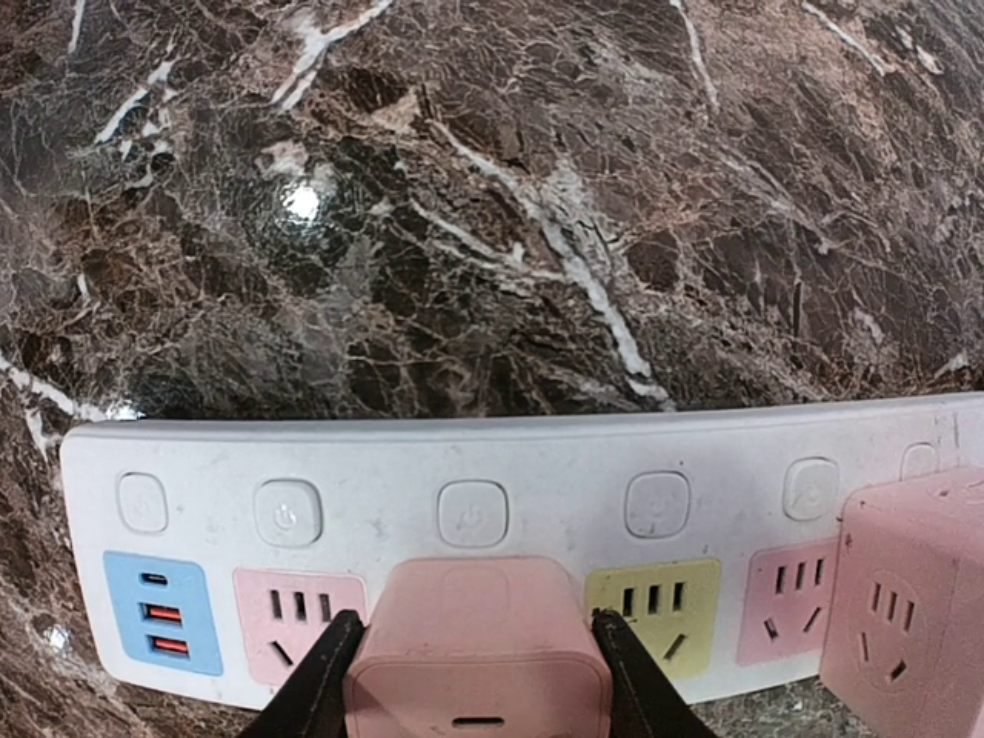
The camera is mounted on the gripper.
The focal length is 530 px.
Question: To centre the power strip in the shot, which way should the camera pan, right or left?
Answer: Left.

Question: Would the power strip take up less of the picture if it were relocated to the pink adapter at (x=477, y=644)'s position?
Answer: No.

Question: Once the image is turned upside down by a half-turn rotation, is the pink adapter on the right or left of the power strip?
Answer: Left.

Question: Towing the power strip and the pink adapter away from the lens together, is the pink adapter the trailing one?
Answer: Yes.

